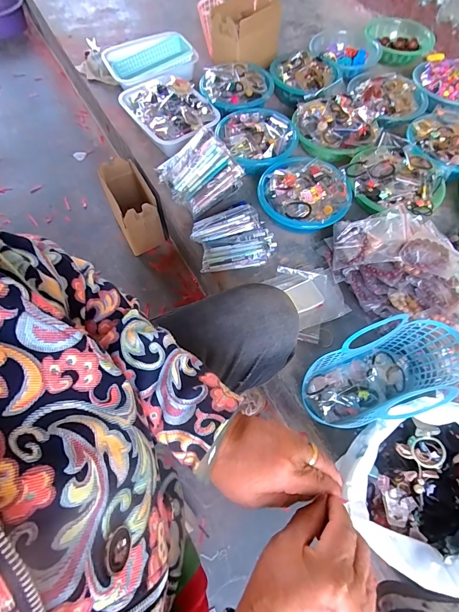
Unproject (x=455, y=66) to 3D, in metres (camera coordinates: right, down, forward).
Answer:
(0.707, -0.749, 1.010)

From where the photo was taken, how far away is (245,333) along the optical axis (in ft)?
1.502

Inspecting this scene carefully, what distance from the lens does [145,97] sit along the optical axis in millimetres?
972

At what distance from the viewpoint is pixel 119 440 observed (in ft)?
0.743

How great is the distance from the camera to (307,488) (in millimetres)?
273

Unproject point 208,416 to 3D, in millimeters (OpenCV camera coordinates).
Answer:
(-18, 94, 282)

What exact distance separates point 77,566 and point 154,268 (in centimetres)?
89.7

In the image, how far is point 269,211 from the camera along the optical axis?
0.819m

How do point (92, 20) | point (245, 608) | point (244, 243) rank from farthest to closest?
point (92, 20) → point (244, 243) → point (245, 608)

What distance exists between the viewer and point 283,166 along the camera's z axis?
846mm

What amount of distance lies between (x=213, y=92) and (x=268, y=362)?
864 millimetres

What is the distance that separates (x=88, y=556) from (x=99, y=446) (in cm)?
5.7

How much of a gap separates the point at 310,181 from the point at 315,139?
0.506ft

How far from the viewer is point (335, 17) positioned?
141.5cm

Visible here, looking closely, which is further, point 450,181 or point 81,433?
point 450,181

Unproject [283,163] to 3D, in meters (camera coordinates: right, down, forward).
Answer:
(0.141, -0.372, 0.852)

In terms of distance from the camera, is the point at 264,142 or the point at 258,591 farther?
the point at 264,142

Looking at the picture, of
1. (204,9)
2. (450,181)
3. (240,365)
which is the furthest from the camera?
(204,9)

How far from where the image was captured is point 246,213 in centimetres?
80.0

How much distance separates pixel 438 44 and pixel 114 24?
4.027 feet

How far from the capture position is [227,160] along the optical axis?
0.820 m

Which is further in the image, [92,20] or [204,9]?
[92,20]

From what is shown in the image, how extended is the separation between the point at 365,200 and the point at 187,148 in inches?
18.19
